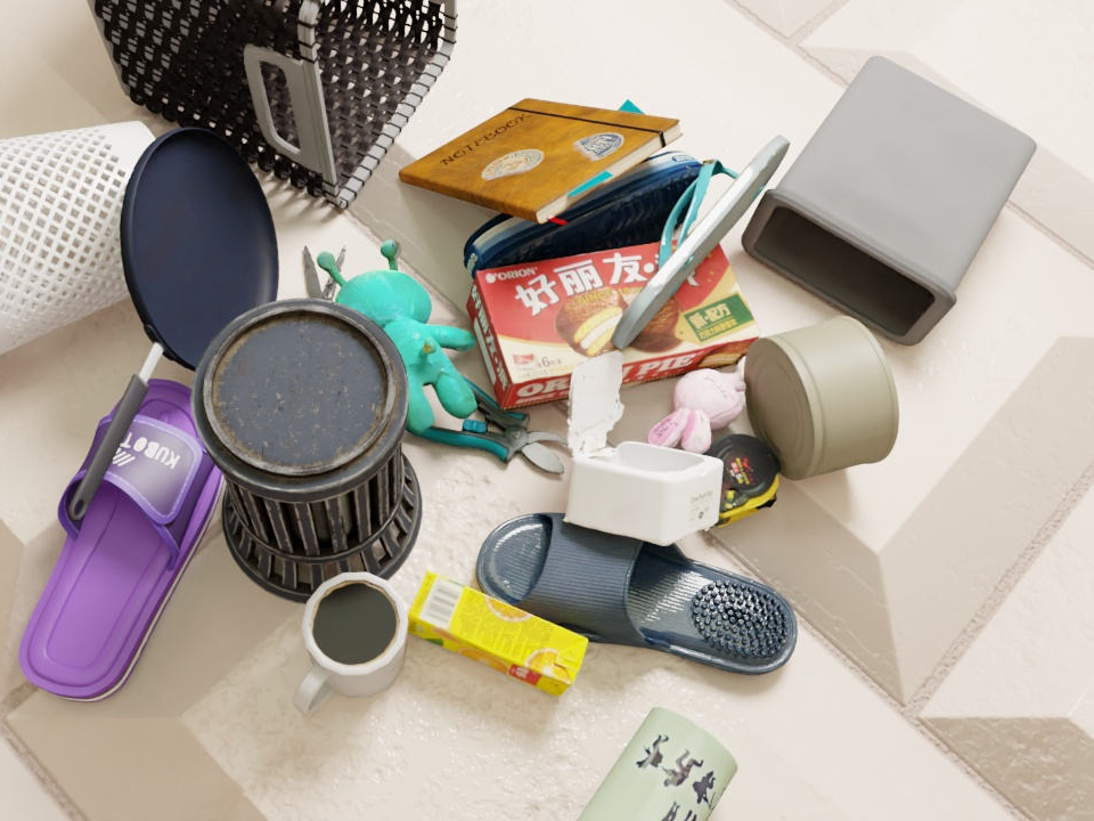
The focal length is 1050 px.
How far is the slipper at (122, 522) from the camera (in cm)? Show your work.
Edge pixels: (189, 388), (36, 685)
Actual size across the line of sight ≈ 25.8 cm
Apparent size = √((189 - 36)² + (685 - 388)²) = 334 px
Distance = focal length × actual size / apparent size = 1050 × 25.8 / 334 = 81.1 cm
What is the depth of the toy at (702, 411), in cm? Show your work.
Edge pixels: (647, 441), (742, 372)
Actual size across the line of sight ≈ 10.1 cm
Apparent size = √((742 - 647)² + (441 - 372)²) = 117 px
Distance = focal length × actual size / apparent size = 1050 × 10.1 / 117 = 90.6 cm
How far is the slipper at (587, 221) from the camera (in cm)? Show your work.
Edge pixels: (463, 260), (700, 170)
Actual size across the line of sight ≈ 23.2 cm
Apparent size = √((700 - 463)² + (260 - 170)²) = 254 px
Distance = focal length × actual size / apparent size = 1050 × 23.2 / 254 = 95.9 cm
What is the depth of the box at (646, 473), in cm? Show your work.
Edge pixels: (618, 351), (618, 536)
Actual size across the line of sight ≈ 14.7 cm
Apparent size = 536 - 351 = 185 px
Distance = focal length × actual size / apparent size = 1050 × 14.7 / 185 = 83.4 cm
